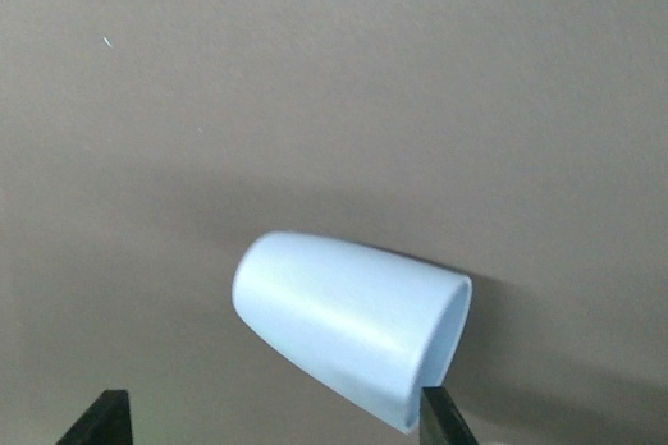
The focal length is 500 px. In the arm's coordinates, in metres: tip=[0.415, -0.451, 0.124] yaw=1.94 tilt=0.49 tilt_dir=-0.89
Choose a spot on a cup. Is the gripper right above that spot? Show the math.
Cup: at (344, 322)
Spot straight below the gripper: (342, 351)
Offset right in the image ≈ 0.000 m
Offset up in the image ≈ 0.011 m
Image right, in the arm's axes = (cos(yaw), sin(yaw)) = (cos(1.94), sin(1.94)) = (-0.361, 0.933)
Image up, in the arm's axes = (-sin(yaw), cos(yaw)) = (-0.933, -0.361)
Move = offset right · image right + offset up · image up = 0.000 · (-0.361, 0.933) + 0.011 · (-0.933, -0.361) = (-0.010, -0.004) m
New position = tip + move = (0.415, -0.451) + (-0.010, -0.004) = (0.405, -0.455) m
Distance to move = √((-0.010)² + (-0.004)²) = 0.011 m
Lined up (within 0.02 m)? 0.011 < 0.02, so yes
